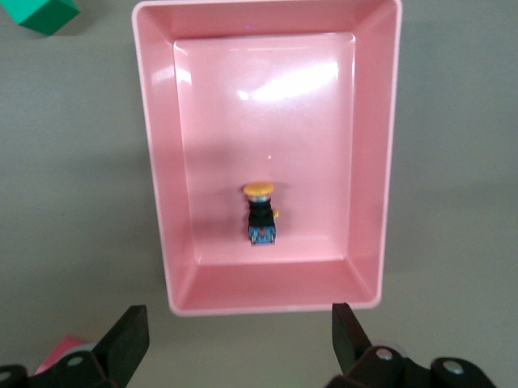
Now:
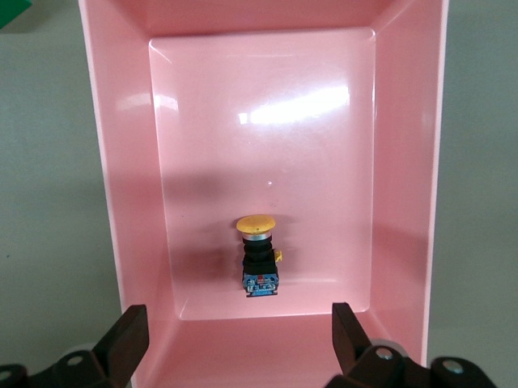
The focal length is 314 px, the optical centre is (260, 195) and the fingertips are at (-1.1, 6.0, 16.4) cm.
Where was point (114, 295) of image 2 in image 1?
[147, 246]
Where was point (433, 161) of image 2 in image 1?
[388, 142]
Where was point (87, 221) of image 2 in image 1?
[124, 186]
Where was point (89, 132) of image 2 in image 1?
[126, 116]
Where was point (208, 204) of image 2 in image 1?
[221, 173]
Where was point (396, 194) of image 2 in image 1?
[366, 168]
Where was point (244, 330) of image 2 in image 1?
[249, 272]
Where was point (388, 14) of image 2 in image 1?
[365, 22]
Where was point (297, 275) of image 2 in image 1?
[290, 230]
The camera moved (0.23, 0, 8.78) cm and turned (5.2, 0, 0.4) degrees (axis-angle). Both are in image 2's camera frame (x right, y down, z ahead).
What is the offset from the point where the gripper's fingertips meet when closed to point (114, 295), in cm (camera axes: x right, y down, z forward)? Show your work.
In image 1: (147, 246)
Lens distortion: small
Without the rotation = (147, 246) rotated by (-5.2, 0, -0.4) degrees = (145, 277)
Disparity in x = 145 − 114 = 31 px
Pixels from centre = 145 − 260 = -115 px
Depth = (focal length × move right − pixels from centre × move ahead) ÷ disparity = (314 × 0.23 − (-115) × 8.78) ÷ 31 = (72.22 − (-1009.7)) ÷ 31 = 1081.92 ÷ 31 = 34.9 cm
Right of the camera ≈ -16.4 cm
Down from the camera ≈ 11.2 cm
From the fingertips = (right, down, depth) − fingertips = (-16.4, 11.2, 34.9) − (-1.1, 6.0, 16.4) = (-15.3, 5.2, 18.5) cm
Between the fingers? no
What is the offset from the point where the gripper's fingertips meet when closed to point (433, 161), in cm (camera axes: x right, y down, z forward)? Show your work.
In image 1: (388, 142)
Lens distortion: small
Without the rotation = (388, 142) rotated by (-5.2, 0, -0.4) degrees = (386, 170)
Disparity in x = 386 − 433 = -47 px
Pixels from centre = 386 − 260 = 126 px
Depth = (focal length × move right − pixels from centre × move ahead) ÷ disparity = (314 × 0.23 − 126 × 8.78) ÷ (-47) = (72.22 − 1106.28) ÷ (-47) = -1034.06 ÷ (-47) = 22.0 cm
Right of the camera = (x − centre x) × depth ÷ focal length = (433 − 260) × 22.0 ÷ 314 = 12.1 cm
Down from the camera = (y − centre y) × depth ÷ focal length = (161 − 195) × 22.0 ÷ 314 = -2.4 cm
From the fingertips = (right, down, depth) − fingertips = (12.1, -2.4, 22.0) − (-1.1, 6.0, 16.4) = (13.2, -8.4, 5.6) cm
Between the fingers? no
